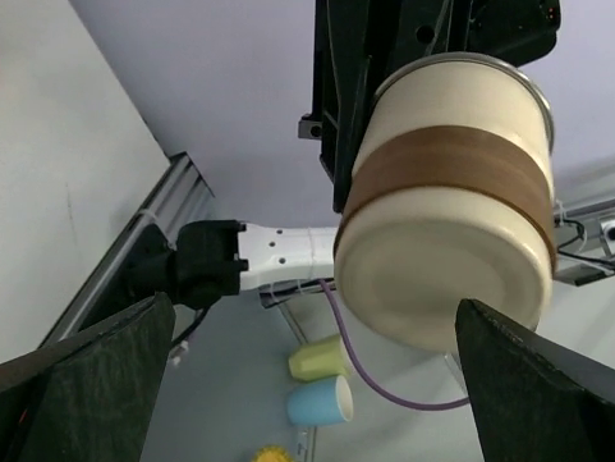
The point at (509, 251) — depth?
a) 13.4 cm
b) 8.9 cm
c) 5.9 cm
a)
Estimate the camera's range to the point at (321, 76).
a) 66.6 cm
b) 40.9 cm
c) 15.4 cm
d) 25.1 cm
d)
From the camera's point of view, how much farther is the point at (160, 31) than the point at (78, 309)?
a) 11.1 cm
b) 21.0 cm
b)
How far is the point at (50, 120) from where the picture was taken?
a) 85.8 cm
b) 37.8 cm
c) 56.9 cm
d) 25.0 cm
c)
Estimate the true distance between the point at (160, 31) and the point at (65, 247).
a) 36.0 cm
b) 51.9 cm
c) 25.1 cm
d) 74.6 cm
a)
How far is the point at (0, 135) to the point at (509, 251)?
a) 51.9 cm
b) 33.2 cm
a)
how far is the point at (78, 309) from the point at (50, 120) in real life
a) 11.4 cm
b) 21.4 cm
b)
